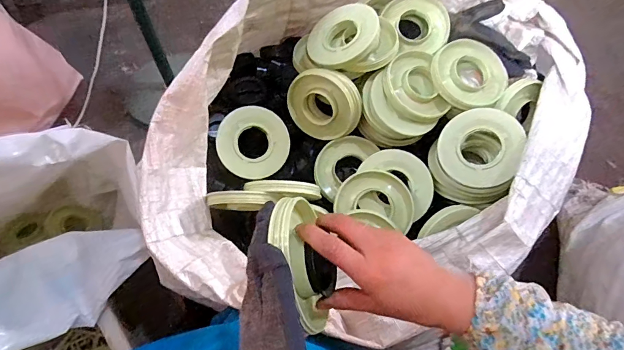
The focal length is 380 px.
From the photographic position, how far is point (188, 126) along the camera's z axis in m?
0.579

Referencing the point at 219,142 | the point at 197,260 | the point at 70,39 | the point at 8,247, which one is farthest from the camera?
the point at 70,39

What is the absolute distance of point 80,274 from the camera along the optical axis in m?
0.668

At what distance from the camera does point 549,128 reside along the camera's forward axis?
0.562m

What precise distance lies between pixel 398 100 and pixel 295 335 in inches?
17.92

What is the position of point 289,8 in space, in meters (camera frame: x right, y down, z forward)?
(-0.043, -0.316, 0.698)

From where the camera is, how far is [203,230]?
620 mm

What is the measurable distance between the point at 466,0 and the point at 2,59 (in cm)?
110.5

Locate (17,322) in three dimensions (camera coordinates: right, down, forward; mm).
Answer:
(-463, 232, 588)

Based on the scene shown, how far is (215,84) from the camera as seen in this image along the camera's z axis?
635 millimetres

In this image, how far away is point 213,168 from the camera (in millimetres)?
703

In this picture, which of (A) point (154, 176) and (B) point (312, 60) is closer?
(A) point (154, 176)

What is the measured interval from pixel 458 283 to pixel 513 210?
0.721 feet

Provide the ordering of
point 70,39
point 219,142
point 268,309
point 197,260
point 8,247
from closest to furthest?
1. point 268,309
2. point 197,260
3. point 219,142
4. point 8,247
5. point 70,39

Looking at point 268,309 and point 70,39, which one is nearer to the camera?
point 268,309

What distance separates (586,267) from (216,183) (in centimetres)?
71.7

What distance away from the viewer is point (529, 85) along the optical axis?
67.5 cm

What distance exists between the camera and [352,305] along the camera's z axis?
1.176 ft

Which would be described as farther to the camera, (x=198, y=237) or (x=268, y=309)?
(x=198, y=237)

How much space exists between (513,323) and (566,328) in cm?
4.8

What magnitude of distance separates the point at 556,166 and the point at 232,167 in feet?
1.670

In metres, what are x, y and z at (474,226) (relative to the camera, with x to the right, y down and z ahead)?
(0.239, 0.075, 0.563)

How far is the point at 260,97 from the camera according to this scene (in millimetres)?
712
